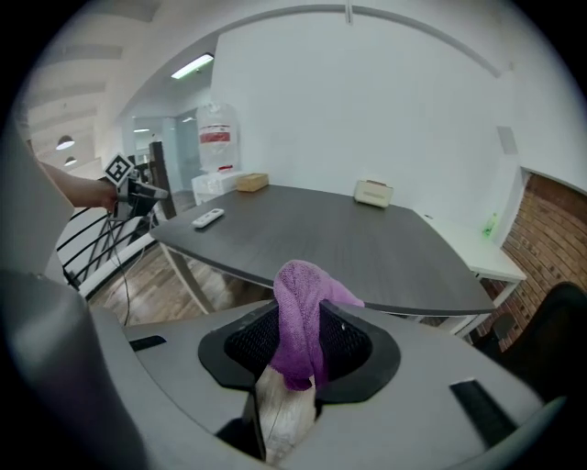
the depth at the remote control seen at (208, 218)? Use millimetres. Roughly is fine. It's about 454 millimeters away.
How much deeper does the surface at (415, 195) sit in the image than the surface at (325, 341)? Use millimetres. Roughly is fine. Roughly 660 millimeters.
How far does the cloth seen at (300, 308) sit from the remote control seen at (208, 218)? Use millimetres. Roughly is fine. I get 499 millimeters.
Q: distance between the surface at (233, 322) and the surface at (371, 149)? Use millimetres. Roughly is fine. ~983 millimeters
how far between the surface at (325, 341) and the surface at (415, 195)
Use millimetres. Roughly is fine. 1061 millimeters
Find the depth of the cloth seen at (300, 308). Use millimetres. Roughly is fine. It's roughly 99 millimeters from the lens.
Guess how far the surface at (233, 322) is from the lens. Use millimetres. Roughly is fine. Estimated at 64 millimeters.
